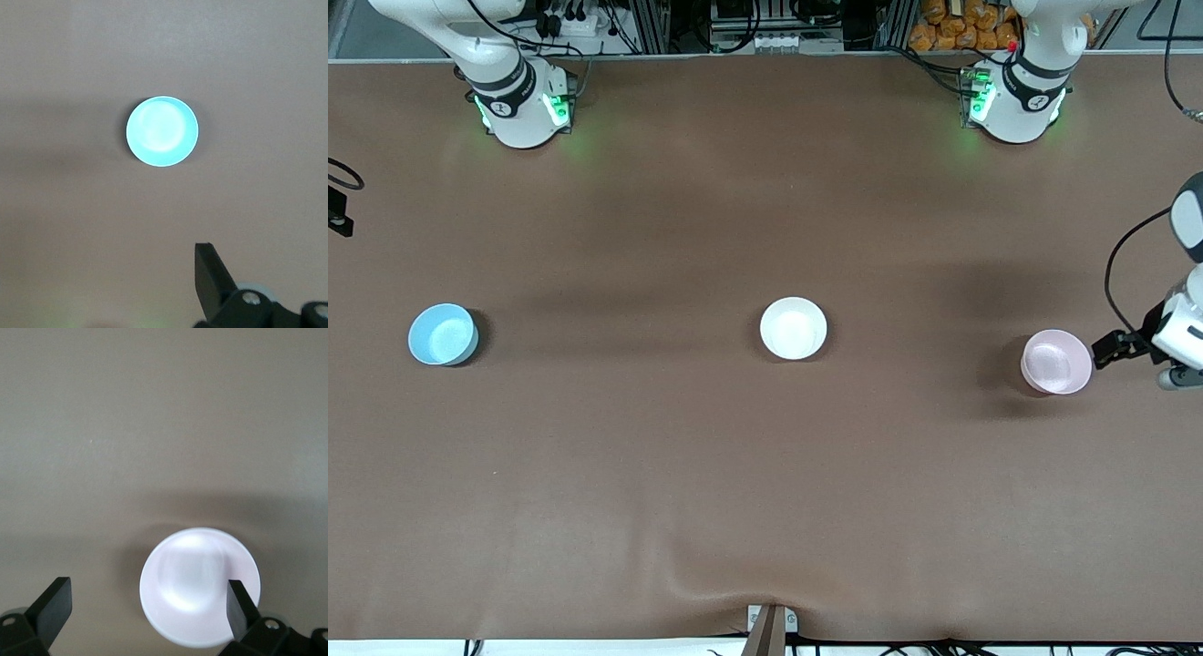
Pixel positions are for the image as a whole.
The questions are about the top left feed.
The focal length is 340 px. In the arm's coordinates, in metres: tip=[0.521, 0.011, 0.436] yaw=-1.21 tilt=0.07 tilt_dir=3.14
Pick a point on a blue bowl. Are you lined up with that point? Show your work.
Blue bowl: at (161, 132)
Going straight down, the gripper lands at: (116, 115)
Gap right in the image: about 0.080 m
Gap up in the image: about -0.030 m
Image right, in the arm's axes = (cos(yaw), sin(yaw)) = (cos(-1.21), sin(-1.21)) = (0.353, -0.936)
Image up, in the arm's axes = (-sin(yaw), cos(yaw)) = (0.936, 0.353)
Move = gap right * image right + gap up * image up = 0.080 * (0.353, -0.936) + (-0.030) * (0.936, 0.353) = (0.000, -0.085) m
New position = tip + move = (0.521, 0.011) + (0.000, -0.085) = (0.521, -0.074) m
Length of the move = sqrt(0.000^2 + (-0.085)^2) = 0.085 m
Lined up (within 0.02 m)? 0.085 >= 0.02, so no
